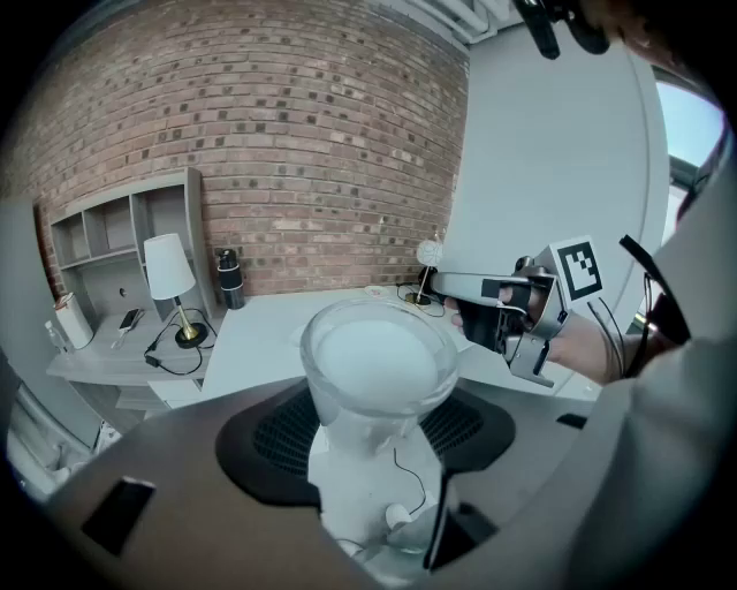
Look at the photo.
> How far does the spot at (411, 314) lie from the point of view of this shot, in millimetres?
The range from the camera to the spot at (411, 314) is 80 mm.
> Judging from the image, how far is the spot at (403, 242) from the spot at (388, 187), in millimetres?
The actual distance between the spot at (403, 242) and the spot at (388, 187) is close to 332 mm.
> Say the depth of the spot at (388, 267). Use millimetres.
From the lens, the spot at (388, 267) is about 1052 mm away.
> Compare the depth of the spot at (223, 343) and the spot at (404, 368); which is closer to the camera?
Of the spot at (404, 368) and the spot at (223, 343), the one nearer the lens is the spot at (404, 368).
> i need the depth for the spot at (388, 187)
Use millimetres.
The spot at (388, 187) sits 819 mm from the camera.
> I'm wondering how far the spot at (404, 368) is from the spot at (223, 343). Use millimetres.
Measured in 3D, the distance from the spot at (223, 343) to the spot at (404, 368) is 670 mm.
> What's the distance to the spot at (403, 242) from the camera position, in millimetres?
The spot at (403, 242) sits 1015 mm from the camera.
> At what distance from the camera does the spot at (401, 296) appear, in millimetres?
In camera coordinates, the spot at (401, 296) has a depth of 1001 mm.
